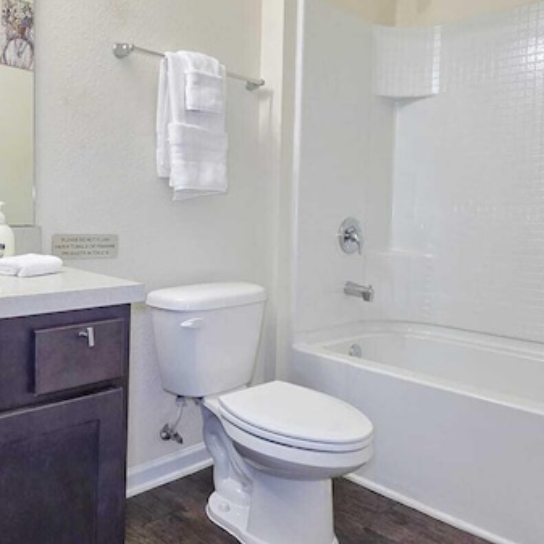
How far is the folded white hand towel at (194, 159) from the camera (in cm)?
203.5
